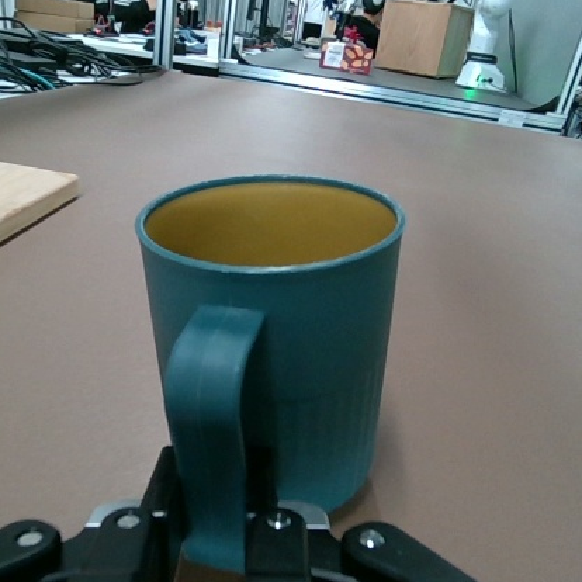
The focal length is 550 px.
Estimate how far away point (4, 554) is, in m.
0.104
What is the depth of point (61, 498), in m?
0.179
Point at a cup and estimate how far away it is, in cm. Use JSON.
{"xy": [274, 338], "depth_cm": 14.2}
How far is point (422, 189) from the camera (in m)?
0.623
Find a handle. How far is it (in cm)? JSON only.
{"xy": [214, 436], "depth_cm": 12.5}
